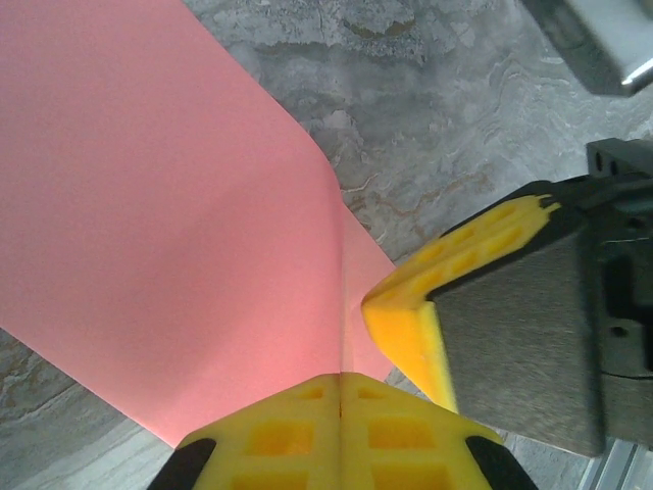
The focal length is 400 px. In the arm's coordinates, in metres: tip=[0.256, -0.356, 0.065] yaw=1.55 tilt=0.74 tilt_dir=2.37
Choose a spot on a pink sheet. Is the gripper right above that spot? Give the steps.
Pink sheet: at (176, 219)
Spot straight below the gripper: (260, 359)
Error right in the picture ≈ -0.028 m
Error up in the picture ≈ 0.045 m
Picture right, in the arm's axes = (cos(yaw), sin(yaw)) = (cos(1.55), sin(1.55)) = (0.021, 1.000)
Picture up, in the arm's axes = (-sin(yaw), cos(yaw)) = (-1.000, 0.021)
Move = error right · picture right + error up · picture up = -0.028 · (0.021, 1.000) + 0.045 · (-1.000, 0.021) = (-0.046, -0.027) m
Goal = tip + move = (0.256, -0.356) + (-0.046, -0.027) = (0.210, -0.383) m
Length of the move = √((-0.046)² + (-0.027)²) = 0.053 m
Lined up (within 0.02 m)? 0.053 ≥ 0.02, so no
